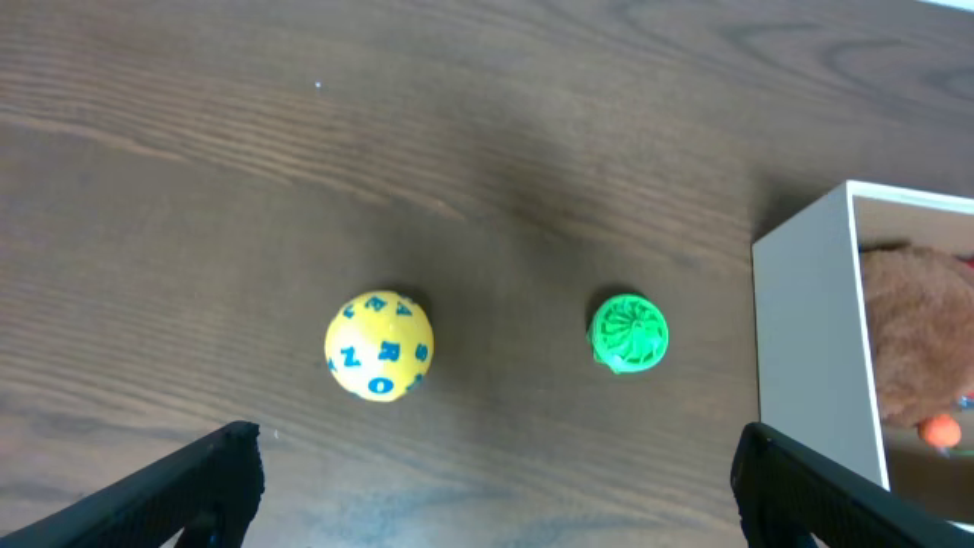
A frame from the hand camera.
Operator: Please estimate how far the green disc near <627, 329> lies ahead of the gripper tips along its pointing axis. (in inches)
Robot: Roughly 8.2 inches.
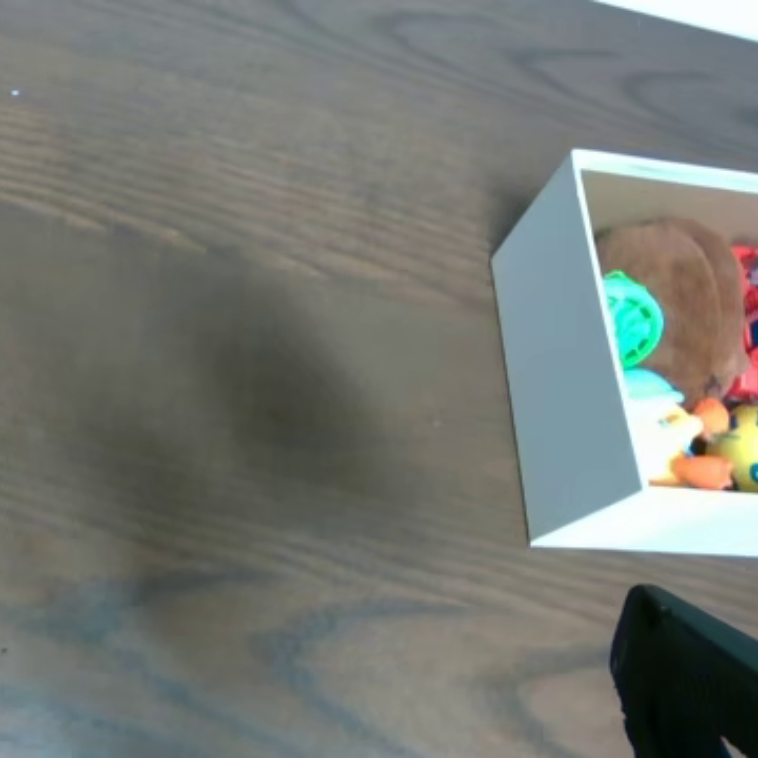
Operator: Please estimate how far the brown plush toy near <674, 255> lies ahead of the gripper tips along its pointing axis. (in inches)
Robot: Roughly 11.1 inches.
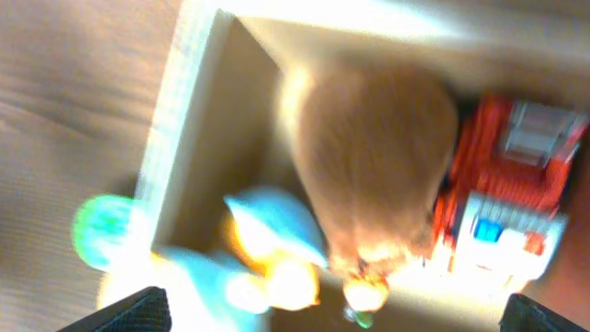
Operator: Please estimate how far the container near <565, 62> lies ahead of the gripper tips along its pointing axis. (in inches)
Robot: Roughly 2.5 inches.
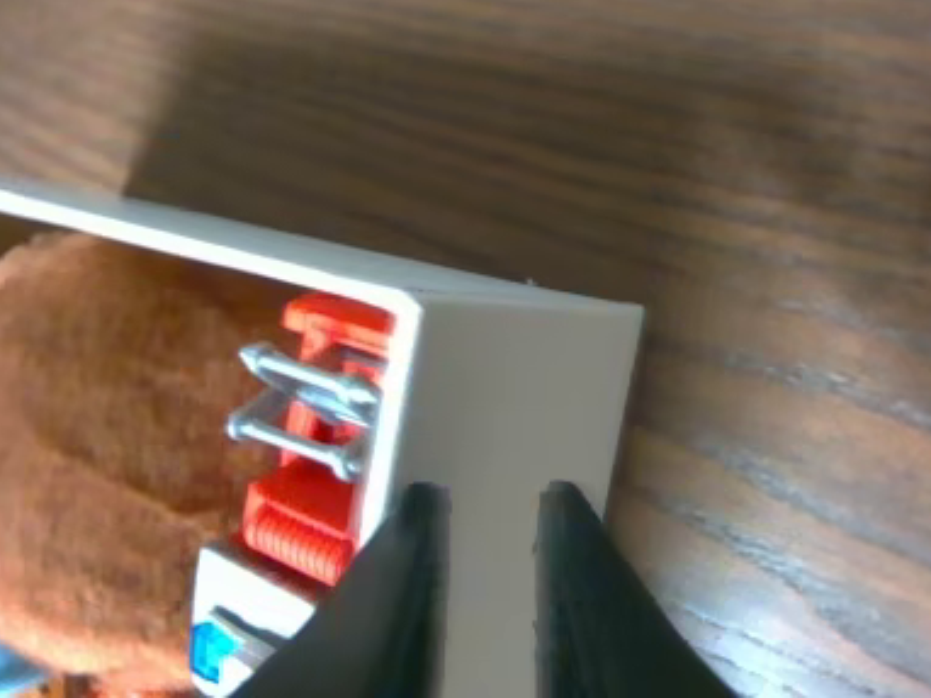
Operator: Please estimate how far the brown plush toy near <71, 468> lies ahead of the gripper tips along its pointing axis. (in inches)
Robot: Roughly 1.8 inches.
